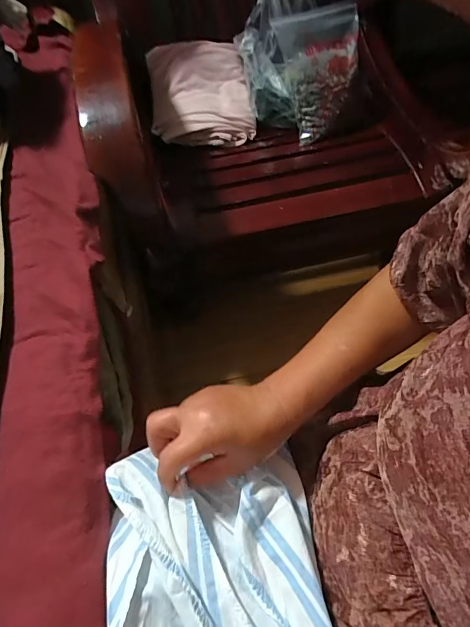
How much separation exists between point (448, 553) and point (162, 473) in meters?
0.23

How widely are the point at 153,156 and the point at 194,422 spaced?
613 millimetres

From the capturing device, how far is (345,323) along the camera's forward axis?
1.283 ft

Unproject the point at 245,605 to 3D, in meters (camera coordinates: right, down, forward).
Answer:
(0.009, 0.236, 0.313)

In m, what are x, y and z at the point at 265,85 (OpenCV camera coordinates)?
(0.063, -0.468, 0.796)

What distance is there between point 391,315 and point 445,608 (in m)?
0.23

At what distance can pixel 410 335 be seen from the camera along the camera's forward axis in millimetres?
392

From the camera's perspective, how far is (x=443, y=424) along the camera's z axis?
217mm

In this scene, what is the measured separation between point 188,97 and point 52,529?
836mm

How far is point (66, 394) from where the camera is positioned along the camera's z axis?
40.6 centimetres

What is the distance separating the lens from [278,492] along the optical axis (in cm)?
35.9

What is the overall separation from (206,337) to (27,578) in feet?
1.91

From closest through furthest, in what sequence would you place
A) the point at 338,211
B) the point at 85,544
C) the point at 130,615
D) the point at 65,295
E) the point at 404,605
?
the point at 404,605, the point at 130,615, the point at 85,544, the point at 65,295, the point at 338,211

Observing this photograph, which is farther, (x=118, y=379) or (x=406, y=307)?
(x=118, y=379)

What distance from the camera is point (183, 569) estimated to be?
1.039ft

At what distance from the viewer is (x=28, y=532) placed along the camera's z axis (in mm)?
330

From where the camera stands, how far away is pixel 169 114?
0.82 m

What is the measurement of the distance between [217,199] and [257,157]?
0.16 meters

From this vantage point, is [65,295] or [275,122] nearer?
[65,295]

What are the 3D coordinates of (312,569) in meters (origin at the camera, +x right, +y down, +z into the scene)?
(0.064, 0.210, 0.318)

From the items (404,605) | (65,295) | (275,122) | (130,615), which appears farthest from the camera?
(275,122)

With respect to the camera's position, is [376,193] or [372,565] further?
[376,193]

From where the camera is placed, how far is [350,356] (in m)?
0.38
